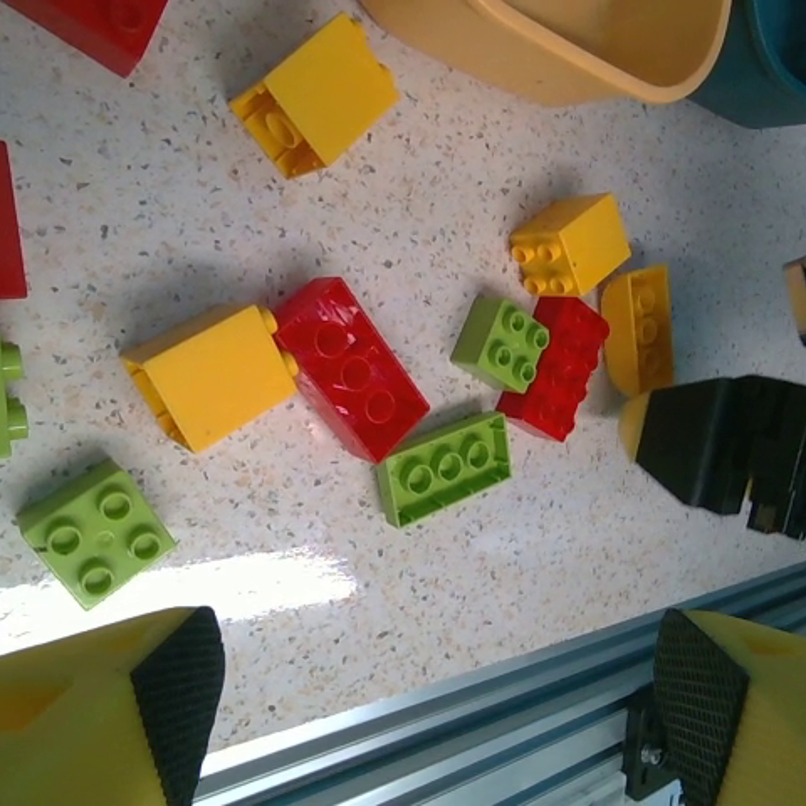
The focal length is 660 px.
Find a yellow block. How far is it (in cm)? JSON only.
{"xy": [326, 93], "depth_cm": 20.5}
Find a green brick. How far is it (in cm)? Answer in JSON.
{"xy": [454, 462], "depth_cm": 28.5}
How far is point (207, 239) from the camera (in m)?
0.219
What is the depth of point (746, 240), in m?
0.416
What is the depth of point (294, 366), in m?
0.214
